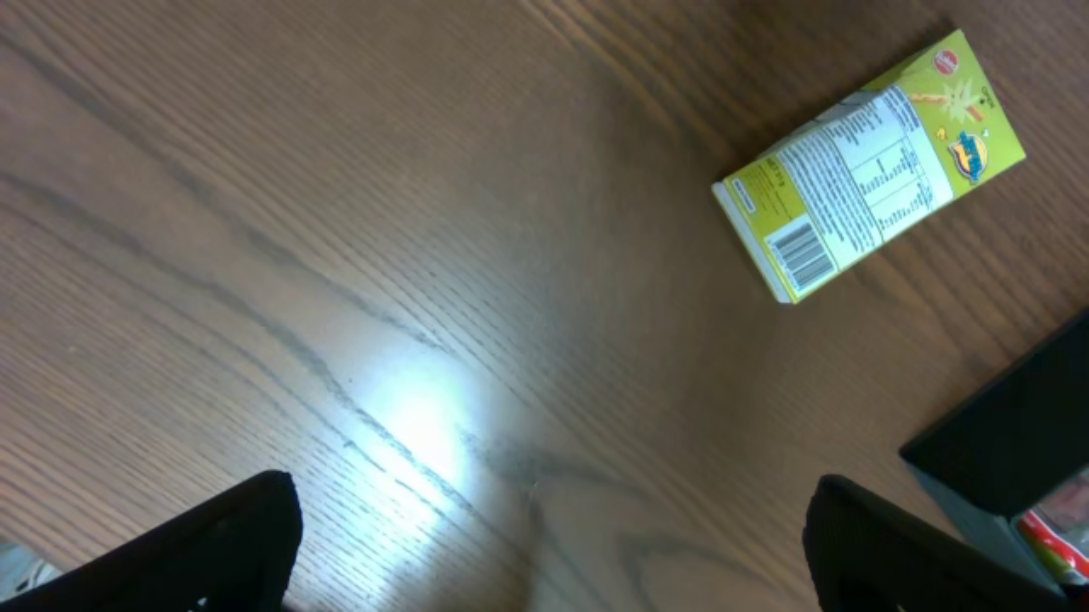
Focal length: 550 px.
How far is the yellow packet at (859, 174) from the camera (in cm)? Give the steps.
True size ≈ 15.1 cm
Edges: (748, 246), (992, 91)
Size in pixels = √((992 - 748)² + (246 - 91)²) = 289 px
Depth = focal length · true size / size in pixels = 550 · 15.1 / 289 = 28.7 cm
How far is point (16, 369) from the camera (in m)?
0.34
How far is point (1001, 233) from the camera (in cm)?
32.6
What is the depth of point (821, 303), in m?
0.33
